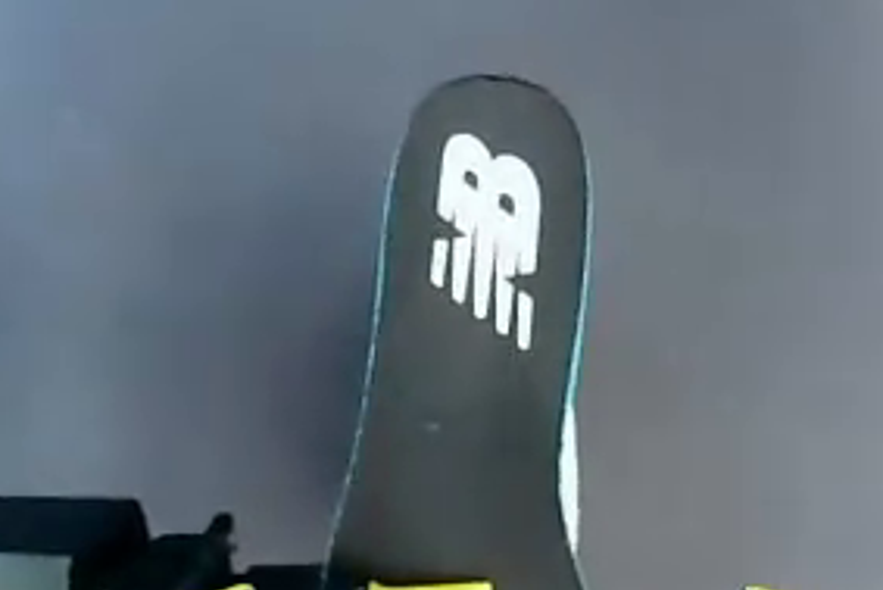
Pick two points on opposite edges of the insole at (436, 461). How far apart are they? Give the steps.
Physical size: about 6.0 cm
Edges: (348, 464), (560, 458)
Apparent size = sqrt((560 - 348)^2 + (464 - 458)^2) = 212 px
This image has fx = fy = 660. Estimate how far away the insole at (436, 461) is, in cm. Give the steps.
Depth = focal length * physical size / apparent size = 660 * 6.0 / 212 = 18.7 cm
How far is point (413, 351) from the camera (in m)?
0.181
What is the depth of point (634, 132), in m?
0.358
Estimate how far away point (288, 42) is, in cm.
34.4
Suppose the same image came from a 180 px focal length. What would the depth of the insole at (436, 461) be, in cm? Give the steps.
Depth = focal length * physical size / apparent size = 180 * 6.0 / 212 = 5.1 cm
